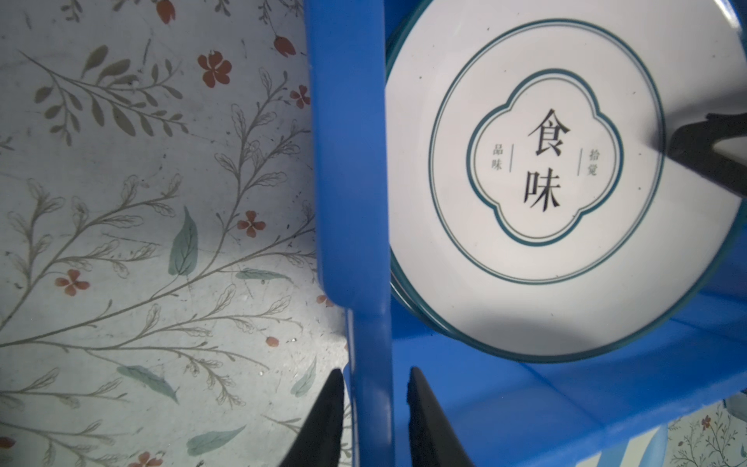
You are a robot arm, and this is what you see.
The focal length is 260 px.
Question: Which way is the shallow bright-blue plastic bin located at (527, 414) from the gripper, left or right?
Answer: right

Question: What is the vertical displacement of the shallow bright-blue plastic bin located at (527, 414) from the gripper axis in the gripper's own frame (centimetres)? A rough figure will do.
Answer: down: 4

